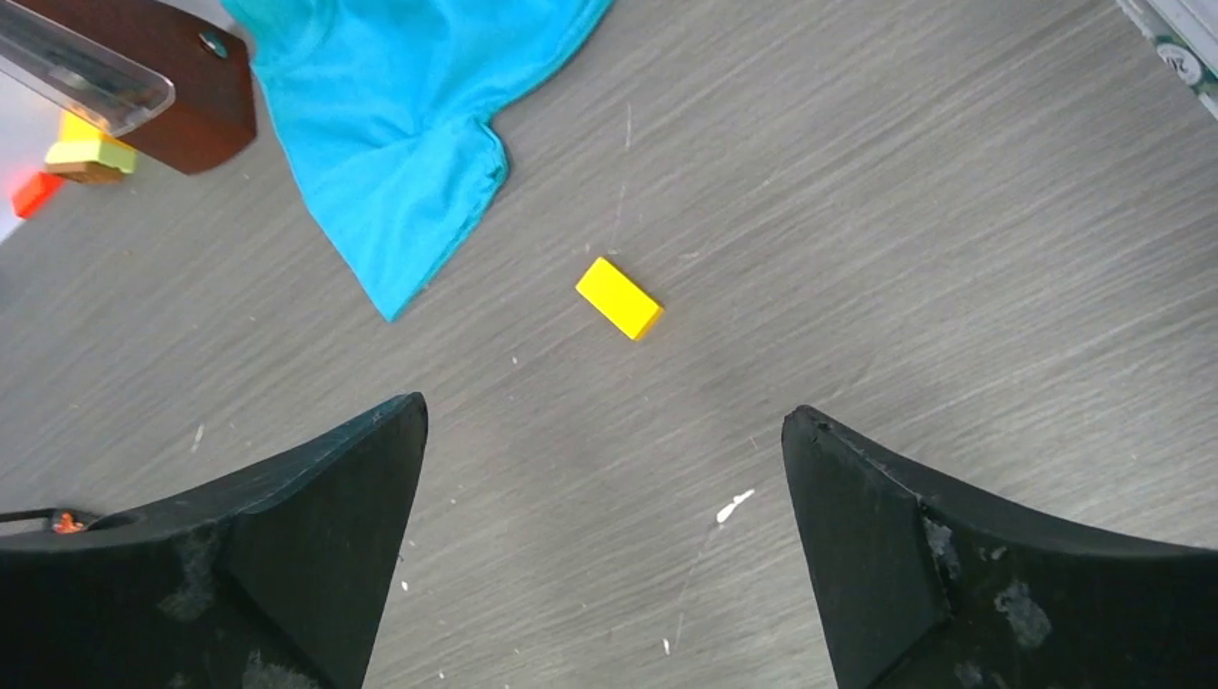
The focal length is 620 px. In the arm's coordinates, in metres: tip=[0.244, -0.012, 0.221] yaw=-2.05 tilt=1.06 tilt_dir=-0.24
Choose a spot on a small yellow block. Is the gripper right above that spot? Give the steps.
Small yellow block: pixel (606, 287)
Going straight down, the gripper lands at: (758, 424)
Error right in the picture ≈ -0.084 m
Error up in the picture ≈ 0.080 m
Picture right, in the arm's axes = (cos(yaw), sin(yaw)) = (cos(-2.05), sin(-2.05)) = (-0.461, -0.887)
Picture up, in the arm's axes = (-sin(yaw), cos(yaw)) = (0.887, -0.461)
Move = error right · picture right + error up · picture up = -0.084 · (-0.461, -0.887) + 0.080 · (0.887, -0.461) = (0.110, 0.038) m
New position = tip + move = (0.244, -0.012) + (0.110, 0.038) = (0.354, 0.026) m
Distance to move = √(0.110² + 0.038²) = 0.116 m
Lined up (within 0.02 m)? 0.116 ≥ 0.02, so no
